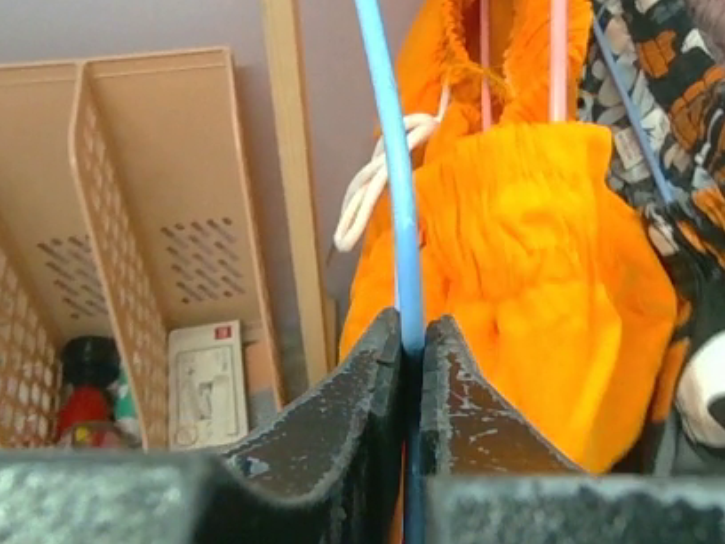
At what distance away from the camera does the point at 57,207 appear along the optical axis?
0.52 meters

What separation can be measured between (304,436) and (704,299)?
5.76 inches

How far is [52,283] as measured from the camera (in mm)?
572

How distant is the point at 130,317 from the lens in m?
0.49

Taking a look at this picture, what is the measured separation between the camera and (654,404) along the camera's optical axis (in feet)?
0.65

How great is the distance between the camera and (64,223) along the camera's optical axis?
53.0 centimetres

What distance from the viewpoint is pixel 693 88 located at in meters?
0.28

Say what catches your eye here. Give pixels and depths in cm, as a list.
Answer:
- orange garment (537, 235): 16.6 cm

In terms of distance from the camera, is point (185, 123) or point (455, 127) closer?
point (455, 127)

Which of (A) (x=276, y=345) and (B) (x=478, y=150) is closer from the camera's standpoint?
(B) (x=478, y=150)

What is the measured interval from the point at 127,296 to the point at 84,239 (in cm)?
8.1

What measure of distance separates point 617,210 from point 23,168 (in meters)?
0.41

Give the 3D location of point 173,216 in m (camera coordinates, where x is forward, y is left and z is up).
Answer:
(0.542, 0.127, 0.039)

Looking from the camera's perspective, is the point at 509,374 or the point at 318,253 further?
the point at 318,253

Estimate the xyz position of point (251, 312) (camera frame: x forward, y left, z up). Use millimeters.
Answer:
(623, 85, -31)

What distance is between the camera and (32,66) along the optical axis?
44.2 centimetres

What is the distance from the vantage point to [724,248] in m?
0.19

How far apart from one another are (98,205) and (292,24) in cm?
19.2
